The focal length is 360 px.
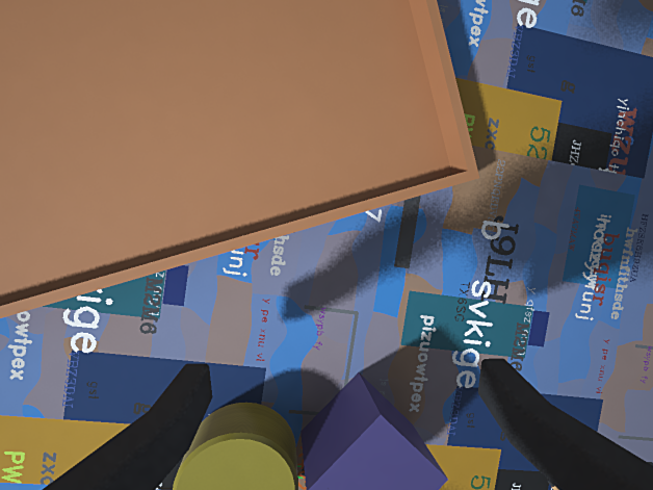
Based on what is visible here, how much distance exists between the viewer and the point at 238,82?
0.428 ft

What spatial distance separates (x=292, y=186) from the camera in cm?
13.5

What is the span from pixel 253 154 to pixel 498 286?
0.11 meters

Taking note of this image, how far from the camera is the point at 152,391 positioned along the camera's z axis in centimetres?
13.6

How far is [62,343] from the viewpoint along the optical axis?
0.13 metres

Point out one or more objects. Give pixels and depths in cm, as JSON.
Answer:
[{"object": "cylinder", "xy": [240, 455], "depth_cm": 11.8}, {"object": "block", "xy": [366, 448], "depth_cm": 11.3}]

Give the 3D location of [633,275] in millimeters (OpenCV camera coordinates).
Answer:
(136, 13, 159)

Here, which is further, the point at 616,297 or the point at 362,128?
the point at 616,297

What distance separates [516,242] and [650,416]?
0.11 meters

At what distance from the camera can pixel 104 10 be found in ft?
0.41

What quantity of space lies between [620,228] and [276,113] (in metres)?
0.15

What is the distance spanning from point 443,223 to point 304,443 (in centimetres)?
10.1

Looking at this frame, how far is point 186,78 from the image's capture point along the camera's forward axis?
128 mm

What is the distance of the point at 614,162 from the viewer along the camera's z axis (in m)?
0.15

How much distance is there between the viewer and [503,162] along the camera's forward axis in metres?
0.15

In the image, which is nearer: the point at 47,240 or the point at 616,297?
the point at 47,240

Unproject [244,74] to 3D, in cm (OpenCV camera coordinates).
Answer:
(-2.9, -6.1, 13.0)
